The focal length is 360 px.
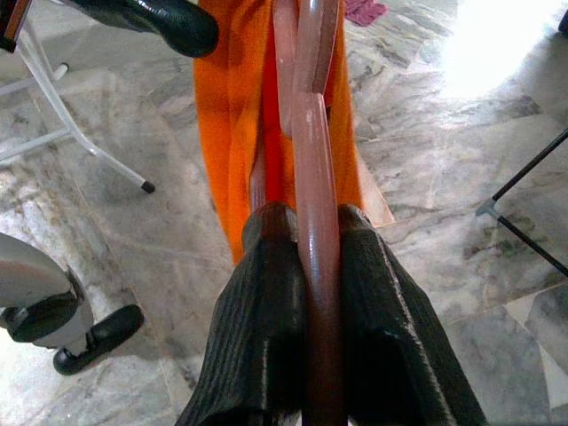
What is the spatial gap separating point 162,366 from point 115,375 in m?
0.10

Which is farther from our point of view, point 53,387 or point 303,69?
point 53,387

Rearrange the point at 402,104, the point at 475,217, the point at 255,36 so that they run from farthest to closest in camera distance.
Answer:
1. the point at 402,104
2. the point at 475,217
3. the point at 255,36

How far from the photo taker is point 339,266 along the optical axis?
0.226 feet

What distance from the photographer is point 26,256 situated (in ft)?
1.46

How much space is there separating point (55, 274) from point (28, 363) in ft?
1.42

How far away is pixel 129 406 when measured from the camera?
741mm

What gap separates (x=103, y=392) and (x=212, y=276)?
1.080 feet

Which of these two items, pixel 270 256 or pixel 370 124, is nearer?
pixel 270 256

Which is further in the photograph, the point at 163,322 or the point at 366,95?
the point at 366,95

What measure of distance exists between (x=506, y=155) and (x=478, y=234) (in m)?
0.37

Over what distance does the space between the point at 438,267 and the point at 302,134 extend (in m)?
1.01

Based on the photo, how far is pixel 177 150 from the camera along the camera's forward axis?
42.67 inches

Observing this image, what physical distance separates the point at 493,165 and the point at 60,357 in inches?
52.59

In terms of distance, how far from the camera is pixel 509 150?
4.123 ft

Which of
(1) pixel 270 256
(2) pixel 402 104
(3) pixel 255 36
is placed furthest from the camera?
(2) pixel 402 104

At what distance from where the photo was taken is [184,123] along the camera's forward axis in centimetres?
113.8

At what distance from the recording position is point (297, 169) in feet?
0.25

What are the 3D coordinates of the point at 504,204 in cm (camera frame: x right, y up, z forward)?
(69.8, 1.4, 112.7)

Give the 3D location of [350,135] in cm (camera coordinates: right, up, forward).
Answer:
(2.5, 2.8, 13.5)

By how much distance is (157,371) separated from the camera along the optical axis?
30.72 inches

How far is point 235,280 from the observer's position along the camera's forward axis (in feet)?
0.22

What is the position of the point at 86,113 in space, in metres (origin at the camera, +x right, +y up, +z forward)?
(-0.614, 0.300, 1.121)
